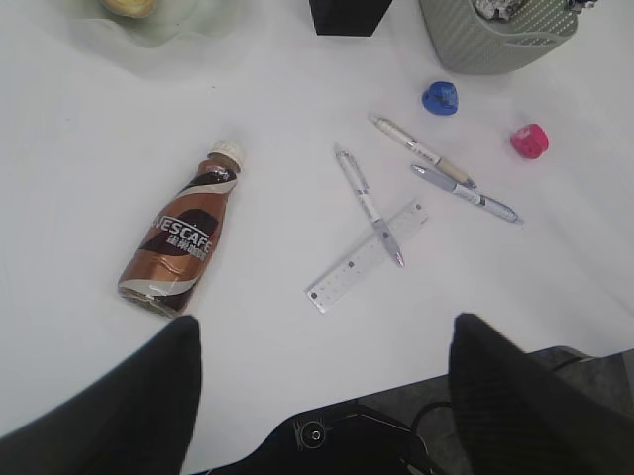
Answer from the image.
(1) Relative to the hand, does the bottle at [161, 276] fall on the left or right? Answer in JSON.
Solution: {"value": "left"}
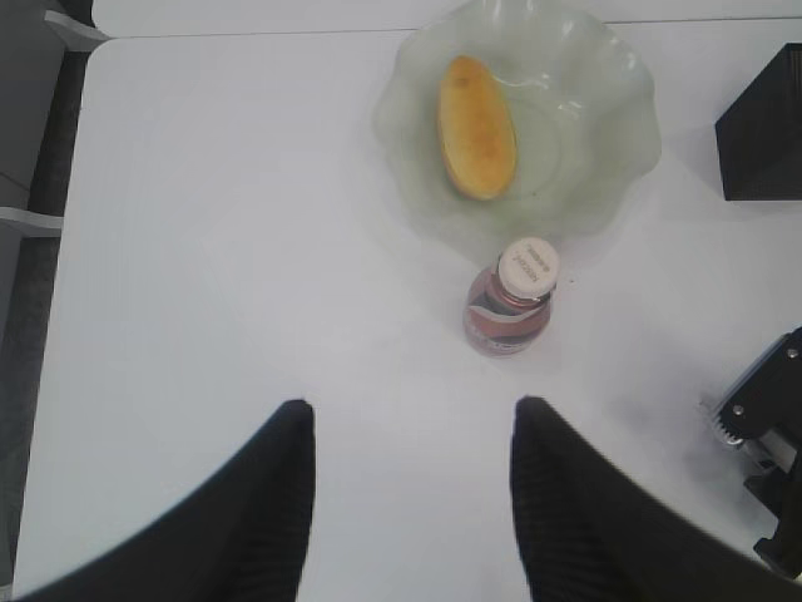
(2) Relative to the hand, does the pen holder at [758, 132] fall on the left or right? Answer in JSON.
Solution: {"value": "right"}
